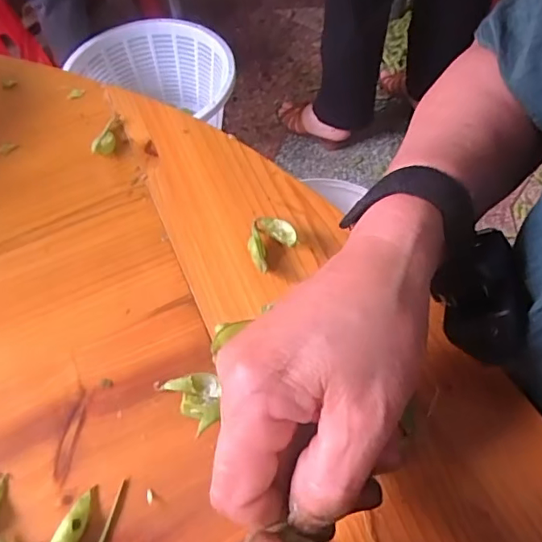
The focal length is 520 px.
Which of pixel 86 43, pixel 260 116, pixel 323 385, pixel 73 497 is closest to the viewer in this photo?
pixel 323 385

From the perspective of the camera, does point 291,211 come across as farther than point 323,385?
Yes

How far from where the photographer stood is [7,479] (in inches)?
10.51

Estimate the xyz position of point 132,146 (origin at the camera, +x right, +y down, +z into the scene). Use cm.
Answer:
(-10.0, -9.0, 37.2)

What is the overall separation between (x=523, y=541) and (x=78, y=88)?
16.17 inches

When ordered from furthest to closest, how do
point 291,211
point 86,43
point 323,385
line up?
1. point 86,43
2. point 291,211
3. point 323,385

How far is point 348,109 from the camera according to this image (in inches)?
50.05

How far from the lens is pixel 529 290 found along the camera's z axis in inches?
9.69

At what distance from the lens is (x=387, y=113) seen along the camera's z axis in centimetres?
136.2

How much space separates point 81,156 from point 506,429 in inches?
12.43

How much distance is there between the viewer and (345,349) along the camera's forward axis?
191 mm

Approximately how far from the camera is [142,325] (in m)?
0.30

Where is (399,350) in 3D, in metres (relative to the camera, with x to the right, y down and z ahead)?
(0.047, 0.029, 0.194)

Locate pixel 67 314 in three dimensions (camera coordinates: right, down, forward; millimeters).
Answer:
(-120, 25, 310)

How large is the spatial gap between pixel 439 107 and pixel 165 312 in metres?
0.20

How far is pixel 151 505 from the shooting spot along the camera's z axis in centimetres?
25.8

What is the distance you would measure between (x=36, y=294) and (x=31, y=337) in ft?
0.09

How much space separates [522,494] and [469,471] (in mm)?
26

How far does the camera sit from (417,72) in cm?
138.7

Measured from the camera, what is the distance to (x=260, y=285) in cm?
31.2

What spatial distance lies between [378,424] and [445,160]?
133 millimetres

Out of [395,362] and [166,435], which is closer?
[395,362]

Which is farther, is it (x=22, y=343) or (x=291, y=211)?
(x=291, y=211)
